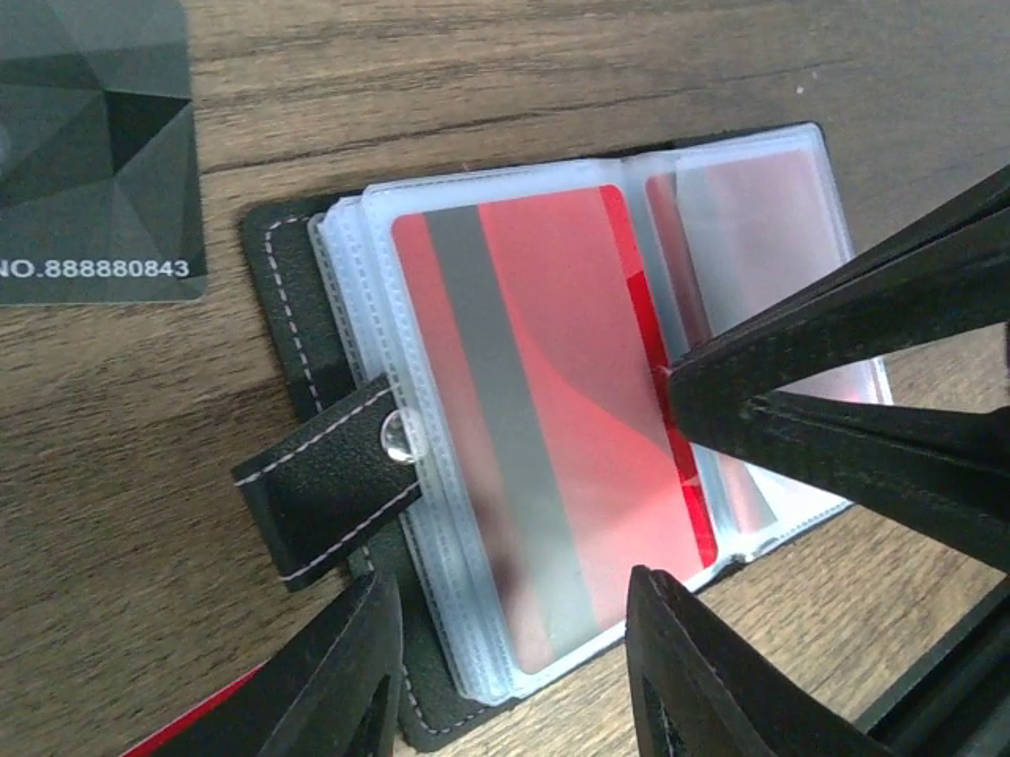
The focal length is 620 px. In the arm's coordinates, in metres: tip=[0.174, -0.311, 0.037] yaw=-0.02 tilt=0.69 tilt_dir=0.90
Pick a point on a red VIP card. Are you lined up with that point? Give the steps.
Red VIP card: at (534, 311)
Spot straight below the gripper: (479, 590)
Gap right in the image: about 0.012 m
Gap up in the image: about 0.050 m
Image right, in the arm's axes = (cos(yaw), sin(yaw)) = (cos(-0.02), sin(-0.02)) = (1.000, -0.020)
Image up, in the arm's axes = (-sin(yaw), cos(yaw)) = (0.020, 1.000)
Move = gap right * image right + gap up * image up = 0.012 * (1.000, -0.020) + 0.050 * (0.020, 1.000) = (0.013, 0.050) m
Target = tip + move = (0.174, -0.311) + (0.013, 0.050) = (0.187, -0.261) m
Length of the move = sqrt(0.013^2 + 0.050^2) = 0.052 m
Lined up (within 0.02 m)? 0.052 >= 0.02, so no
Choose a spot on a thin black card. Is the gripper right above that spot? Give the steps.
Thin black card: at (100, 177)
Spot straight below the gripper: (479, 590)
Gap right in the image: about -0.061 m
Gap up in the image: about 0.069 m
Image right, in the arm's axes = (cos(yaw), sin(yaw)) = (cos(-0.02), sin(-0.02)) = (1.000, -0.020)
Image up, in the arm's axes = (-sin(yaw), cos(yaw)) = (0.020, 1.000)
Move = gap right * image right + gap up * image up = -0.061 * (1.000, -0.020) + 0.069 * (0.020, 1.000) = (-0.060, 0.070) m
Target = tip + move = (0.174, -0.311) + (-0.060, 0.070) = (0.114, -0.241) m
Length of the move = sqrt((-0.060)^2 + 0.070^2) = 0.092 m
Lined up (within 0.02 m)? 0.092 >= 0.02, so no
